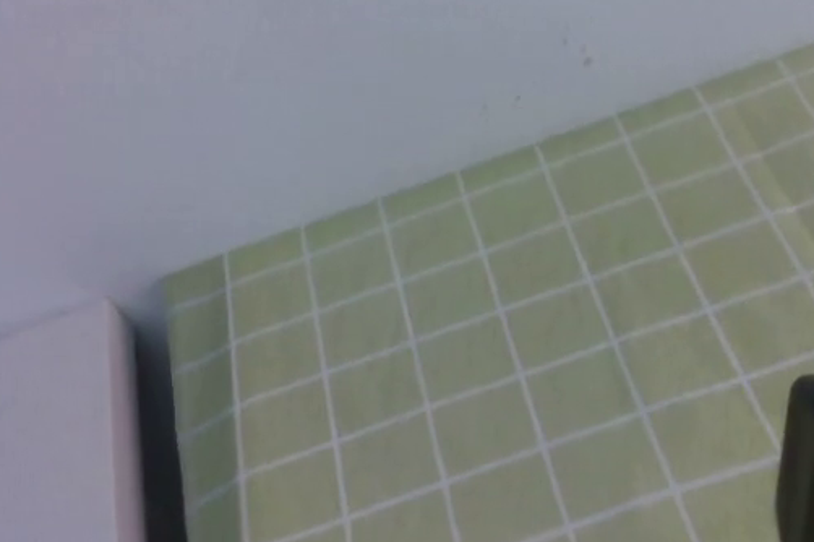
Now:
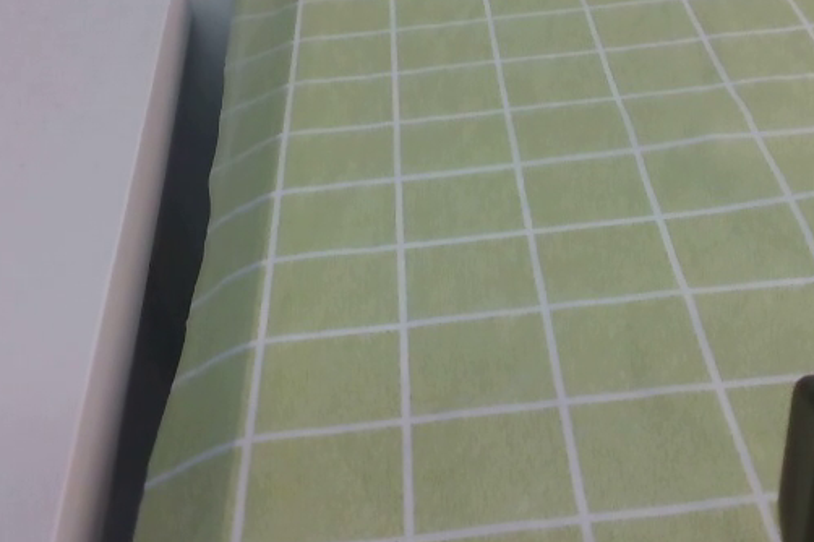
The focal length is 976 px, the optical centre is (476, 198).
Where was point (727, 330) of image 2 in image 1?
out of view
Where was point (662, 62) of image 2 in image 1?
[582, 383]
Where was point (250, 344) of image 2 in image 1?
out of view
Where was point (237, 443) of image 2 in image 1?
out of view
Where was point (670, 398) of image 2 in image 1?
out of view
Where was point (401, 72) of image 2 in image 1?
[342, 432]
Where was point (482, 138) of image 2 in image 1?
[430, 523]
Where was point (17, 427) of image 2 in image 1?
out of view
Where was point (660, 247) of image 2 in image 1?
out of view
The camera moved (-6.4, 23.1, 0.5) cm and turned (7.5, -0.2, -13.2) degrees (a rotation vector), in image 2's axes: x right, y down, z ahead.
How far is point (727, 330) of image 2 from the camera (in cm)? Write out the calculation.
In image 1: out of view, so can't triangulate
Estimated depth ≈ 33.8 cm
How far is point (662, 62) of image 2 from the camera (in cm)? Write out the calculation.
In image 1: (582, 383)
Lens distortion: small
With the camera's turn undone = (582, 383) rotated by (-7.5, 0.2, 13.2) degrees = (528, 539)
Disparity in y = 539 - 62 = 477 px
Pixels from centre = 539 - 198 = 341 px
Depth = (focal length * move down - pixels from centre * move ahead) / disparity = (976 * 23.1 - 341 * 0.5) / 477 = (22545.6 - 170.5) / 477 = 22375.1 / 477 = 46.9 cm
